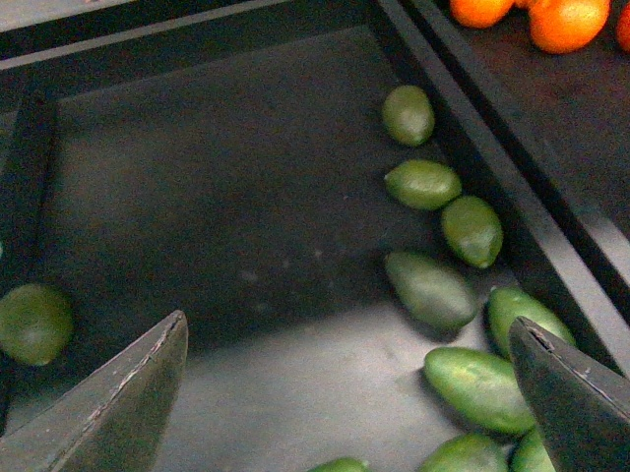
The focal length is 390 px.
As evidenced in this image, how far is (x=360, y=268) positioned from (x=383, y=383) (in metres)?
0.126

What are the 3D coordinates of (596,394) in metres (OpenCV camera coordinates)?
(0.053, 0.029, 0.073)

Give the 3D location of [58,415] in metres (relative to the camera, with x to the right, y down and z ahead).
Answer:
(-0.043, 0.029, 0.065)

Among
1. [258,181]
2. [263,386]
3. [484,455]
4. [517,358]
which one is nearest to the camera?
[517,358]

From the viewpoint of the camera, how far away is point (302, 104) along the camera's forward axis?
0.602 m

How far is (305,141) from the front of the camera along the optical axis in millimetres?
560

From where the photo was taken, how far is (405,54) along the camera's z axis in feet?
1.790

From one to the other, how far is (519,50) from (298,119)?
1.146 ft

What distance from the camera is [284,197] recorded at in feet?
1.674

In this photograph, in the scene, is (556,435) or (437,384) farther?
(437,384)

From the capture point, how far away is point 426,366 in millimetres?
327

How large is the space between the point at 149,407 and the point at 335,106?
1.857 feet

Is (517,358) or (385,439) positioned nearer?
(517,358)

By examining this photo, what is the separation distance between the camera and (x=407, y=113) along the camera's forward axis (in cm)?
48.4

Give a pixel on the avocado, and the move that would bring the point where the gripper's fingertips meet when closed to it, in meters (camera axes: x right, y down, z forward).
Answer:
(429, 289), offset (0.094, 0.021, 0.248)

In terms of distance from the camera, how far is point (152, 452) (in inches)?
3.30

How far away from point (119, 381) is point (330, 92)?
597mm

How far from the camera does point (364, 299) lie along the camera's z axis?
0.412m
